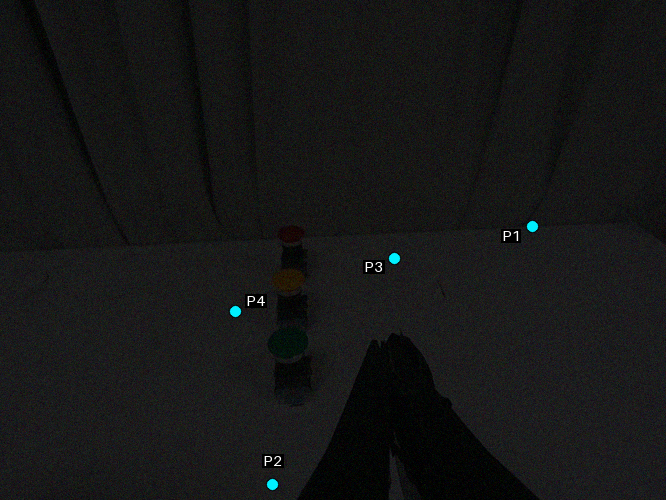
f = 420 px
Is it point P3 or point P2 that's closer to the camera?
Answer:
Point P2
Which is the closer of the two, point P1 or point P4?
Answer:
Point P4
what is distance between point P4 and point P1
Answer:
20.4 inches
